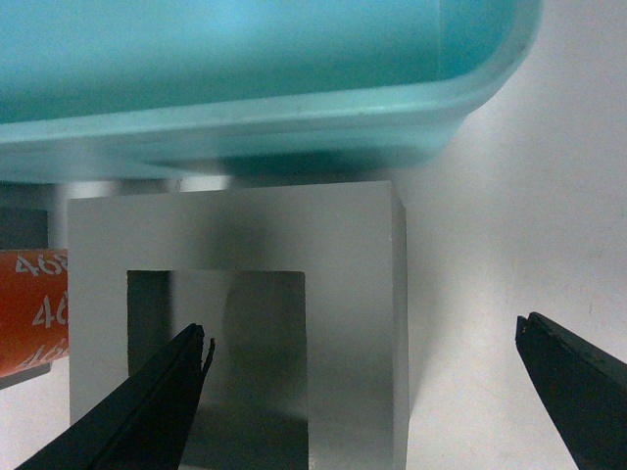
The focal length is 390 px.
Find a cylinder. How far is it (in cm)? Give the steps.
Position in the image: (33, 274)
Edge pixels: (34, 250), (34, 366)
Apparent span = 366 - 250 = 116 px
True span ≈ 4.3 cm
Distance from the camera = focal length · true span / apparent span = 390 · 4.3 / 116 = 14.5 cm
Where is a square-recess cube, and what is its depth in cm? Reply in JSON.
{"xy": [281, 389], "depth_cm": 10.8}
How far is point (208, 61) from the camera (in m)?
0.188
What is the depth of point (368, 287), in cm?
9.0
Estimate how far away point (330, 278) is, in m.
0.091
